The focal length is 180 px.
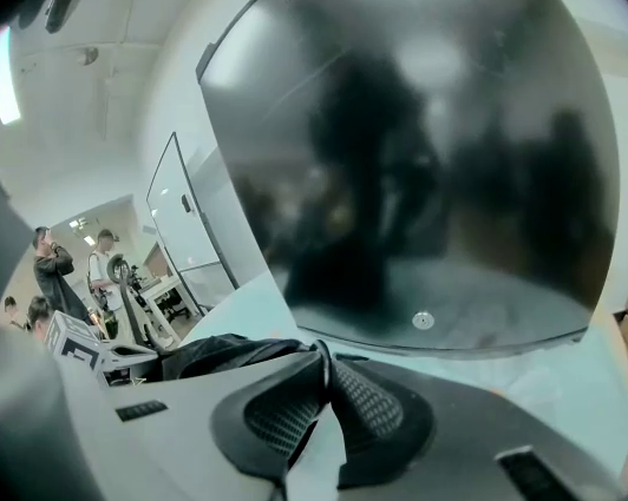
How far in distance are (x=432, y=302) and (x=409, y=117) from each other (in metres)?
0.147

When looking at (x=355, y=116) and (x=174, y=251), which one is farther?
(x=174, y=251)

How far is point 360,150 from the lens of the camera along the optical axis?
121 mm

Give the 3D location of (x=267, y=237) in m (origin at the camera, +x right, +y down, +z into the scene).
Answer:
(-0.060, -0.017, 0.228)

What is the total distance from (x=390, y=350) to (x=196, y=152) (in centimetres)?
144.2

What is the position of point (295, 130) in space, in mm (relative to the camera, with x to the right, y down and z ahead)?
(-17, -106, 142)

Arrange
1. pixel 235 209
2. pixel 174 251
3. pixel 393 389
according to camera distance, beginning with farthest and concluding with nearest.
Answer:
1. pixel 174 251
2. pixel 235 209
3. pixel 393 389

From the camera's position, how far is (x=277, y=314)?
1.341 feet

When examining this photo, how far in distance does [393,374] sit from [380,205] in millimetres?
113

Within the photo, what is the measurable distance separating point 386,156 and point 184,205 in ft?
4.020

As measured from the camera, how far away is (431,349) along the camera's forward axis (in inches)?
5.92

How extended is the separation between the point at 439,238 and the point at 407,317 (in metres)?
0.085

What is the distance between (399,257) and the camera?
0.137 metres

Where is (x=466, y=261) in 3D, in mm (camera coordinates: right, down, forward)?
(114, 6, 106)

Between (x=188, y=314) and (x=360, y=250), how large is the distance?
3545mm

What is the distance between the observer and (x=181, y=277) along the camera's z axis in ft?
5.853

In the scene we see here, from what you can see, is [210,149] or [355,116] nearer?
[355,116]

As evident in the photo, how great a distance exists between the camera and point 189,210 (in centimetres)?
98.5

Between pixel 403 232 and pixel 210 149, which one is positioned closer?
pixel 403 232

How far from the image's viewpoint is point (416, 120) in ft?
0.303

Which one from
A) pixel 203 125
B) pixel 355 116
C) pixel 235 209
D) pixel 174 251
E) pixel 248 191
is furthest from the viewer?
pixel 174 251

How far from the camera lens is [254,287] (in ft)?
2.139

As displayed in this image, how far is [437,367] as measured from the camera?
14.8cm
